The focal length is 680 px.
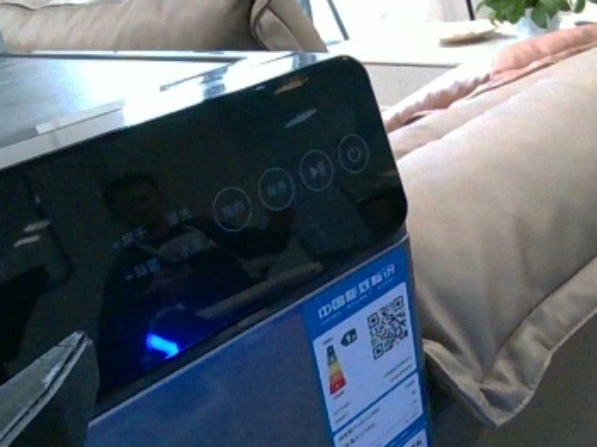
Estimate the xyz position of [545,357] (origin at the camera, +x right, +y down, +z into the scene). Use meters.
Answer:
(0.157, 0.086, 0.429)

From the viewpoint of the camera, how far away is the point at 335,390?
1.062 ft

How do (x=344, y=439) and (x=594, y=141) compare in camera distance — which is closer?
(x=344, y=439)

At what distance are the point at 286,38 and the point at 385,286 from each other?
543 mm

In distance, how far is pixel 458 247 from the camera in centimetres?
43.7

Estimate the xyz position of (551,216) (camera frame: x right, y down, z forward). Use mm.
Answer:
(181, -5, 484)

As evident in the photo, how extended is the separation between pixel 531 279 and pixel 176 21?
559 millimetres

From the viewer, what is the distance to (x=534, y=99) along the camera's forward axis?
631 millimetres

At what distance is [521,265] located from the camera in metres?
0.452

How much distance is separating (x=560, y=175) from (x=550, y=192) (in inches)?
0.98

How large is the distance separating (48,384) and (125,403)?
170 millimetres

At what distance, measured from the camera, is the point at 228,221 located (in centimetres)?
26.9

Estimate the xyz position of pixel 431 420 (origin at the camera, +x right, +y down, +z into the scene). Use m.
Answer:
(0.075, 0.112, 0.381)

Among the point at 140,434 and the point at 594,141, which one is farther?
the point at 594,141

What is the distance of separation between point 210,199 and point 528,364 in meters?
0.261

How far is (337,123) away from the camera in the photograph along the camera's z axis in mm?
300

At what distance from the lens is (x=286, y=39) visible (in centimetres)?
80.9

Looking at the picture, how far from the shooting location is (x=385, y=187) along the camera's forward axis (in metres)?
0.320

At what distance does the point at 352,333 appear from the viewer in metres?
0.324

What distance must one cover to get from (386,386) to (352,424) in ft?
0.088
